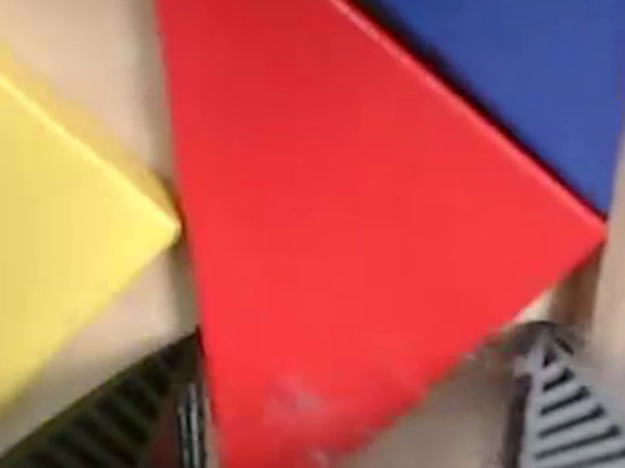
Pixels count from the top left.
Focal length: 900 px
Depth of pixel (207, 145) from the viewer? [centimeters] 11.2
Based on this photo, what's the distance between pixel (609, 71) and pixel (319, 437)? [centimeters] 6.2
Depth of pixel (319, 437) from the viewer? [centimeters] 12.9
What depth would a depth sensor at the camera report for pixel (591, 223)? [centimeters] 11.5
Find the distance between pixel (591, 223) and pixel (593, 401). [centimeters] 2.2
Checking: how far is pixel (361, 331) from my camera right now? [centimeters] 12.3
